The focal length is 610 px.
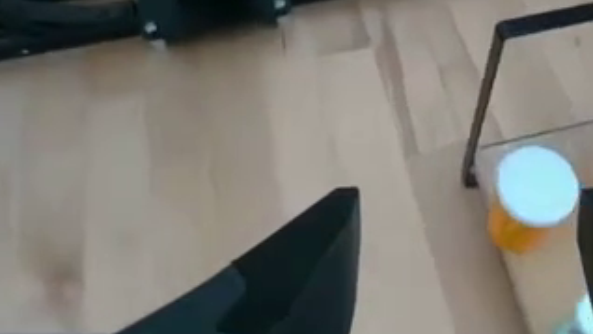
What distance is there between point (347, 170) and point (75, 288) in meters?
0.203

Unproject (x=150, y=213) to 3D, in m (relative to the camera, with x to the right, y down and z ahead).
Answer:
(-0.103, 0.033, 0.467)

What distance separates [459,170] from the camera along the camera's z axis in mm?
447

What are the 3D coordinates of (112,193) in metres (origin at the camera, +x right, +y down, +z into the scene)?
(-0.132, 0.018, 0.478)

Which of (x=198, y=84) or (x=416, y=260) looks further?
(x=198, y=84)

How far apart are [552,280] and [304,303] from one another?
0.333m

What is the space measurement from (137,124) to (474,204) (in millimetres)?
270

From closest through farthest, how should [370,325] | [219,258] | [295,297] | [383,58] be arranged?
[295,297], [370,325], [219,258], [383,58]

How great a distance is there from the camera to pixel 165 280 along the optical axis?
445mm

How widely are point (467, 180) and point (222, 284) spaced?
0.389 metres

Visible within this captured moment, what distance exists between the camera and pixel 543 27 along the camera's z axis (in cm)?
28.2

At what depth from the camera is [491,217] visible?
0.372 metres

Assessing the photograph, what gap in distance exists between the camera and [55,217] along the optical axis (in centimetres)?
47.6

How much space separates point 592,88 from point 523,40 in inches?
2.83

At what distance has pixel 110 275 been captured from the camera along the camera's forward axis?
0.451 m

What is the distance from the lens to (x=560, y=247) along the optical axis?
0.368 metres

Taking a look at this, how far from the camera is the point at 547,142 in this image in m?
0.399

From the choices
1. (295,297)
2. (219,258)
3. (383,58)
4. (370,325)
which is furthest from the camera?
(383,58)

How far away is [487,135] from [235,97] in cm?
20.4

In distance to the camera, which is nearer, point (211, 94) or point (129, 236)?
point (129, 236)

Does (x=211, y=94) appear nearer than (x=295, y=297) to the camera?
No

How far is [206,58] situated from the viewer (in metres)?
0.520

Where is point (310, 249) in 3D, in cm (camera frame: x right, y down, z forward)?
(0.2, 1.1, 8.0)
